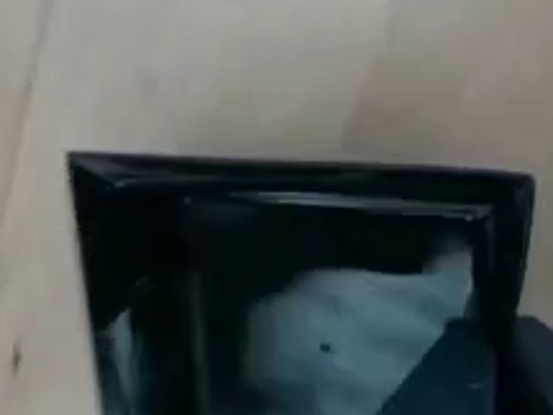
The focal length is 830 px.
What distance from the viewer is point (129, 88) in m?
0.115

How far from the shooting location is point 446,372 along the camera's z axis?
0.082 m

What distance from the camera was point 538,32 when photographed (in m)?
0.098

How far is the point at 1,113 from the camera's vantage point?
12.1cm

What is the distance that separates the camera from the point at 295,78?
10.8cm

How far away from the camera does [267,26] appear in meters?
0.107

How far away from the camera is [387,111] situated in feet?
0.347
